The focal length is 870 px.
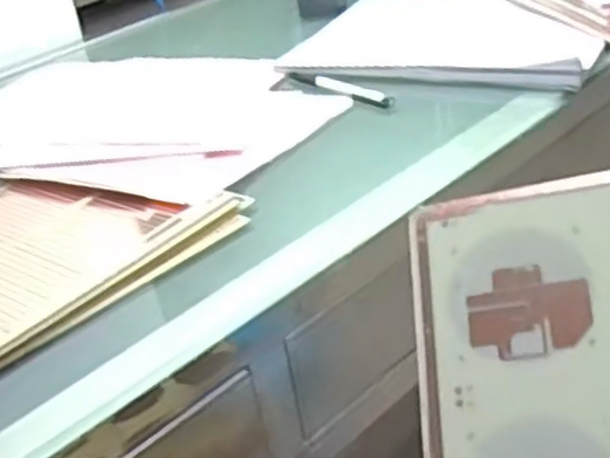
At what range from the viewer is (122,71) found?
0.836m

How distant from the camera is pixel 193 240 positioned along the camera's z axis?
566 millimetres

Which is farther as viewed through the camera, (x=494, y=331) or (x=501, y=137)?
(x=501, y=137)

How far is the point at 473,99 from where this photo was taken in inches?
27.48

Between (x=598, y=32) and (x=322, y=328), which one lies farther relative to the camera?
(x=598, y=32)

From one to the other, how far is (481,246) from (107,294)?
235mm

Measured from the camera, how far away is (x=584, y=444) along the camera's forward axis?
1.164 ft

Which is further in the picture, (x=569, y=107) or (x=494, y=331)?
(x=569, y=107)

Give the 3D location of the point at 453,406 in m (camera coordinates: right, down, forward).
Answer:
(0.066, 0.078, 0.381)

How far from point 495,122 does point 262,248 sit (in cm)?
22.0

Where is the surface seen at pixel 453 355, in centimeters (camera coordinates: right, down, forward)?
(6.7, 5.7, 39.0)

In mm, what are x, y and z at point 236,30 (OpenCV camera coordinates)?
(-85, -247, 1080)

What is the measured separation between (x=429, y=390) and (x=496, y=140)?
293mm

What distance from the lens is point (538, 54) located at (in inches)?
30.36

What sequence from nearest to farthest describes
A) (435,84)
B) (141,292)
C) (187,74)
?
(141,292) < (435,84) < (187,74)

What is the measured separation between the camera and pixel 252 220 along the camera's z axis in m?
0.583

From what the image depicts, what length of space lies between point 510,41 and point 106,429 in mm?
531

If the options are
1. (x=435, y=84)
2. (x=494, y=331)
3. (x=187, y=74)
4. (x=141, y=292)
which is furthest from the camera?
(x=187, y=74)

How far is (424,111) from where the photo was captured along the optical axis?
69.2 cm

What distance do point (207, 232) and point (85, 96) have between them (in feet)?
0.959

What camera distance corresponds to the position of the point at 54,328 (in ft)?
1.638

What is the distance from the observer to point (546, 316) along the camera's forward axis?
38.1 cm

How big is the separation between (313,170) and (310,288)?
122mm
